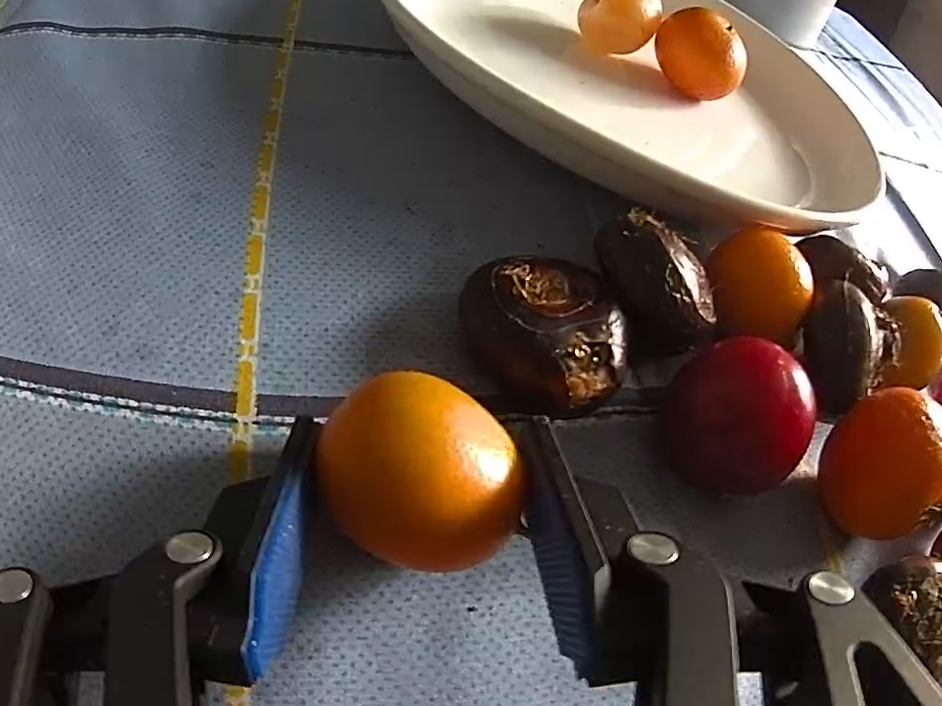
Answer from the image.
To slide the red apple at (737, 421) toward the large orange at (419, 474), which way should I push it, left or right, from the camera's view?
Left
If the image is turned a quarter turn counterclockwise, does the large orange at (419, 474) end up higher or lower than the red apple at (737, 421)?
Lower
